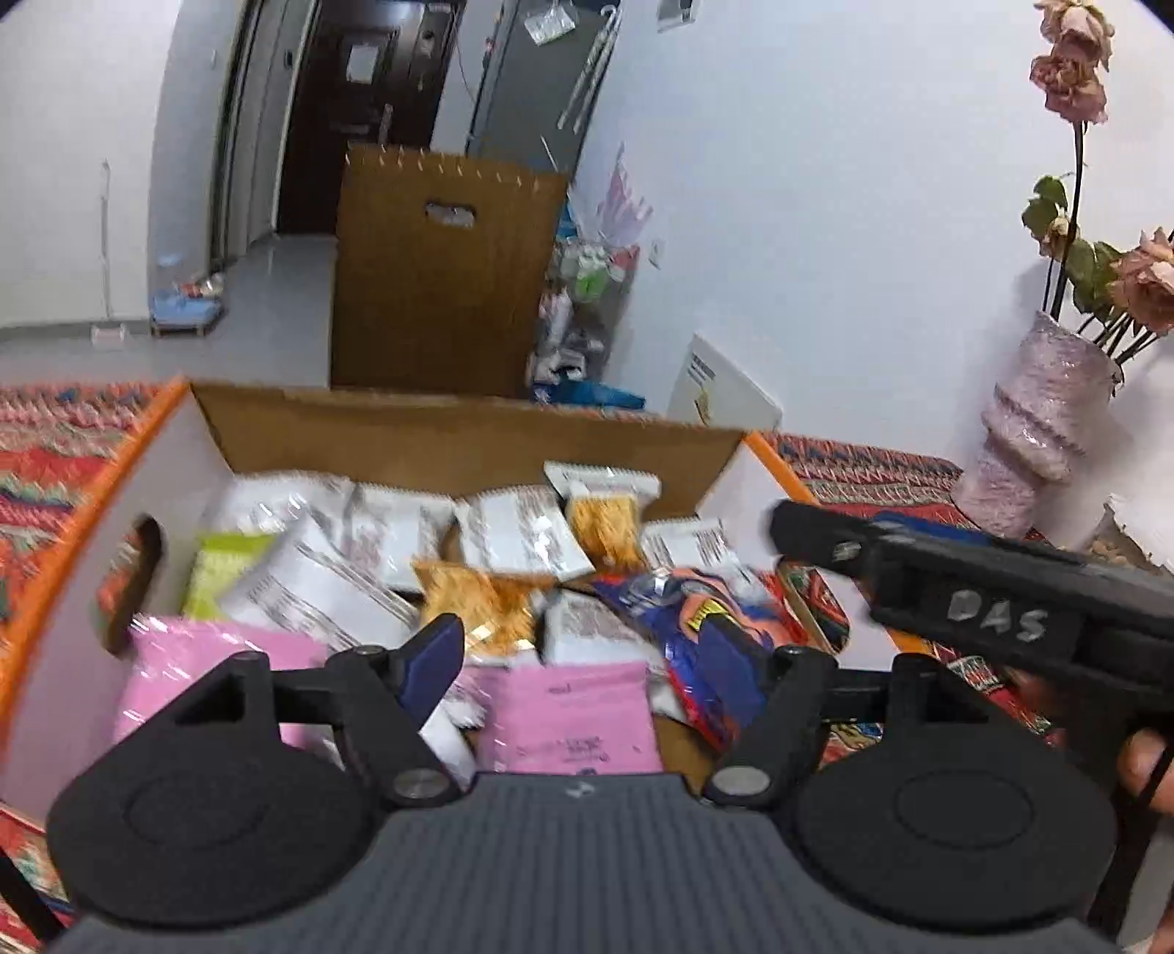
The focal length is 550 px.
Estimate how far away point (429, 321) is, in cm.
87.3
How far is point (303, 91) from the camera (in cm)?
284.9
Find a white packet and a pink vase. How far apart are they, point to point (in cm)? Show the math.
White packet: pixel (515, 528), depth ≈ 26.6 cm
Pink vase: pixel (1037, 415), depth ≈ 39.0 cm
Offset across the image ≈ 47.7 cm
Depth offset = 39.0 - 26.6 = 12.4 cm
Straight-line distance = √(offset across the image² + depth offset²) = √(47.7² + 12.4²) = 49.3 cm
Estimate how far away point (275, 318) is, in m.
2.197
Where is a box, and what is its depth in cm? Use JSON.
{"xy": [328, 439], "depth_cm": 25.5}
